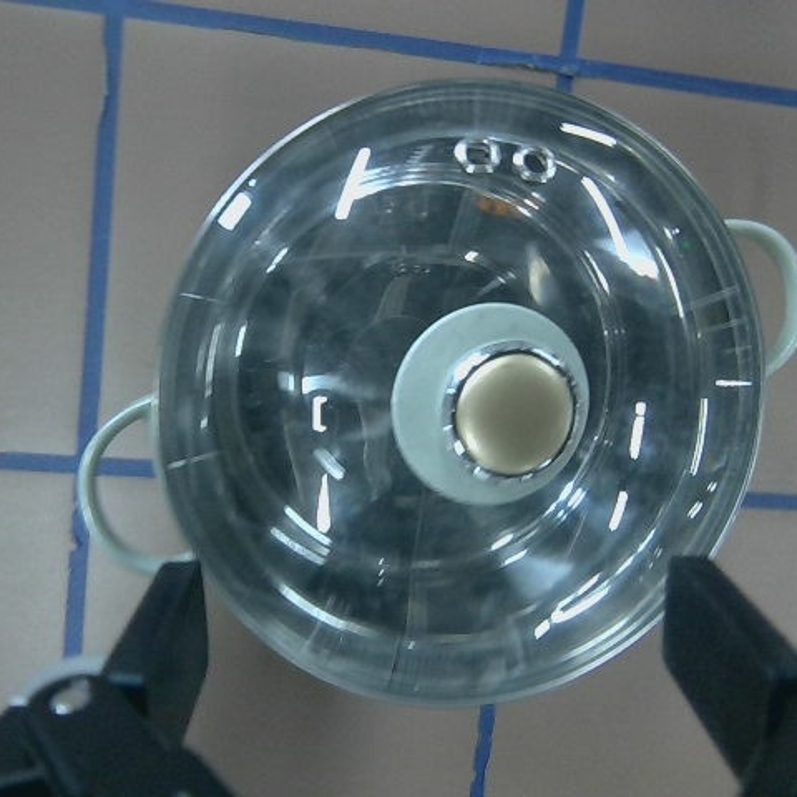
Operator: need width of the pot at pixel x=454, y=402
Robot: 228 millimeters
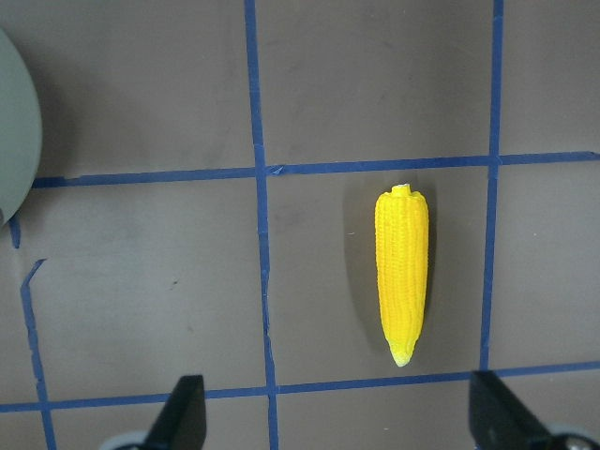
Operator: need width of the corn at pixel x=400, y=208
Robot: 45 millimeters
